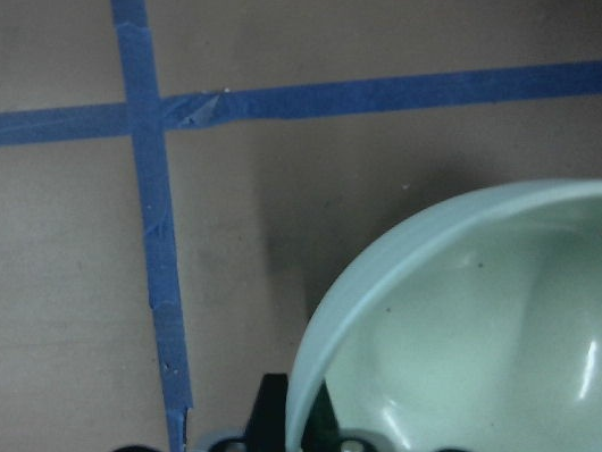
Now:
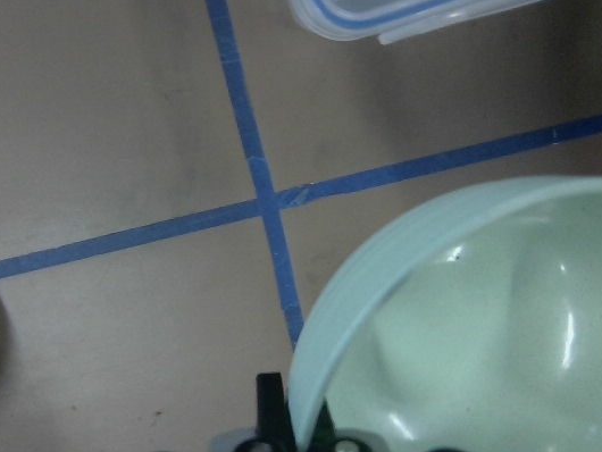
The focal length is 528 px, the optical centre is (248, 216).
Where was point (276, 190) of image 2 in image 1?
[163, 93]
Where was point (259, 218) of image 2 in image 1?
[127, 140]
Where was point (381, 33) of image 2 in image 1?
out of view
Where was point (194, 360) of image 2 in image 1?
out of view
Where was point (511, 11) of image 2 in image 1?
out of view
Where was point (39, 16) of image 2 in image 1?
out of view
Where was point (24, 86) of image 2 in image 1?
out of view
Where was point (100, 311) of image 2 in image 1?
out of view
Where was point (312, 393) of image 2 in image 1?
moved
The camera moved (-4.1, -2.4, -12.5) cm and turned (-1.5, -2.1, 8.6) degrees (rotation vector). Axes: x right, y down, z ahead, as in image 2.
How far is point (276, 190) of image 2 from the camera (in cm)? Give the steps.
Match in image 1: (163, 93)
Lens distortion: small
With the camera's turn undone = (163, 93) rotated by (1.5, 2.1, -8.6) degrees = (164, 92)
Parallax in x = 164 - 276 = -112 px
Pixels from centre = 164 - 248 = -84 px
Depth = (focal length * move right - pixels from centre * move ahead) / parallax = (528 * (-4.1) - (-84) * (-12.5)) / (-112) = (-2164.8 - 1050) / (-112) = -3214.8 / (-112) = 28.7 cm
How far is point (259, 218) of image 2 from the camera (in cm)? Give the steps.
Match in image 1: (127, 140)
Lens distortion: small
With the camera's turn undone = (127, 140) rotated by (1.5, 2.1, -8.6) degrees = (136, 144)
Parallax in x = 136 - 259 = -123 px
Pixels from centre = 136 - 248 = -112 px
Depth = (focal length * move right - pixels from centre * move ahead) / parallax = (528 * (-4.1) - (-112) * (-12.5)) / (-123) = (-2164.8 - 1400) / (-123) = -3564.8 / (-123) = 29.0 cm
